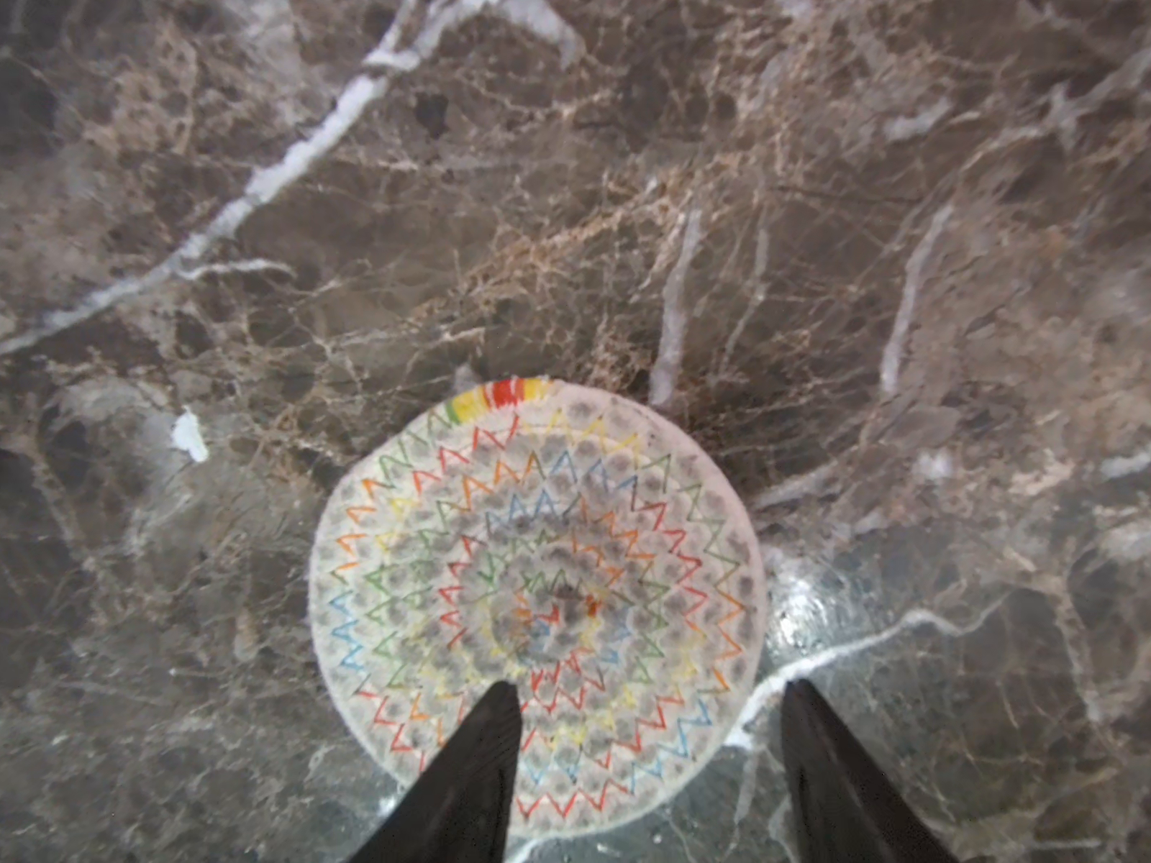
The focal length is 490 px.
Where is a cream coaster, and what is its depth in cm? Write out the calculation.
Location: (538, 605)
Endpoints: (327, 503), (744, 697)
Span in pixels = sqrt((744 - 327)**2 + (697 - 503)**2) = 460 px
Physical span ~ 10.7 cm
Distance from the camera = focal length * physical span / span in pixels = 490 * 10.7 / 460 = 11.4 cm
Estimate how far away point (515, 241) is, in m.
0.109
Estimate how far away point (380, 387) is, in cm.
11.3
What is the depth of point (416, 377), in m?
0.113
